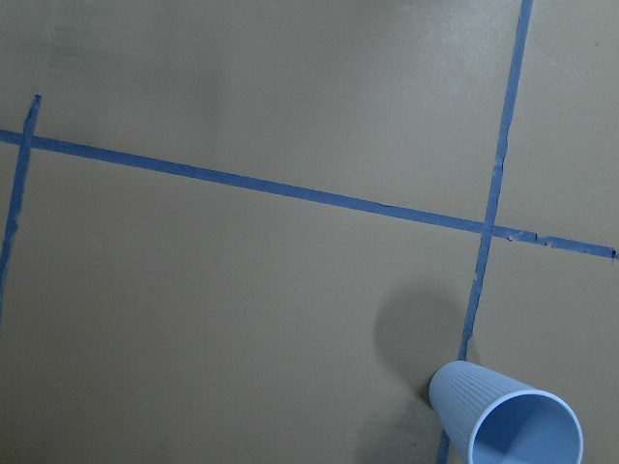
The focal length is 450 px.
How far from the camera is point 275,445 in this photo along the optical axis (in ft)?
1.285

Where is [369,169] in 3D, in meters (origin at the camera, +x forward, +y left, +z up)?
(0.393, -0.052, 0.057)

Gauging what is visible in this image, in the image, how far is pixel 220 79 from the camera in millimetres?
378

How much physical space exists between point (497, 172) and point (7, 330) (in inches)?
17.29

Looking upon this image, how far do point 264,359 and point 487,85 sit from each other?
1.024 feet

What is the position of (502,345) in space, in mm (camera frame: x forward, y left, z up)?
(410, -175, -101)

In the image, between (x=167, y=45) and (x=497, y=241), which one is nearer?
(x=167, y=45)

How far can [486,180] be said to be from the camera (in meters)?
0.404

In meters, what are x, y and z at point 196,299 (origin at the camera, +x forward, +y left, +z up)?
(0.381, 0.096, -0.055)

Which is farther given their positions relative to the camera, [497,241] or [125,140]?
[497,241]

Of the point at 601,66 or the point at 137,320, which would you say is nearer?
the point at 137,320

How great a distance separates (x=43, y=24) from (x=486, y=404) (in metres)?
0.445

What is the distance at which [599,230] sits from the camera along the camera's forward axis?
0.416 metres

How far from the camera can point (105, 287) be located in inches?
14.71

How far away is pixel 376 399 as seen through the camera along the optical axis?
400mm

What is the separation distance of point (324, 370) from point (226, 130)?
223 millimetres

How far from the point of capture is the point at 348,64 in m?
0.388

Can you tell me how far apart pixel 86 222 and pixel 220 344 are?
0.150m

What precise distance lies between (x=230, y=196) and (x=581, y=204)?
0.319m

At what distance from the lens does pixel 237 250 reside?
384mm

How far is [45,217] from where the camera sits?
0.367 meters
